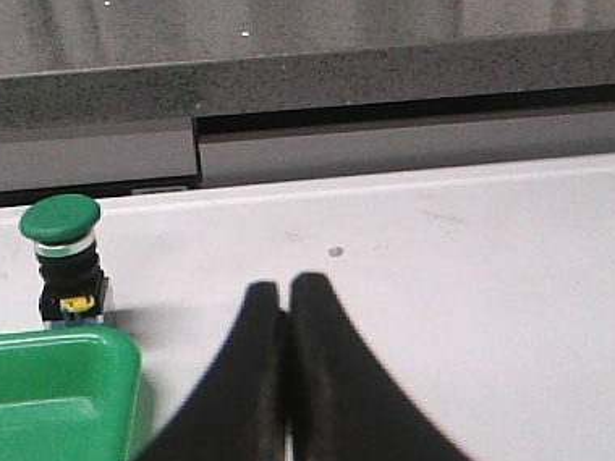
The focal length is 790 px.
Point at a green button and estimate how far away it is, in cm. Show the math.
Pixel: (63, 219)
Opposite edges: (20, 219), (97, 219)
Size in the image = 97 − 20 = 77 px
Physical size ≈ 3.7 cm
Depth = focal length × physical size / size in the image = 790 × 3.7 / 77 = 38.0 cm
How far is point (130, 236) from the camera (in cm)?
51.1
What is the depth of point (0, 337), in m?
0.38
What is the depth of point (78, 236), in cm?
38.1
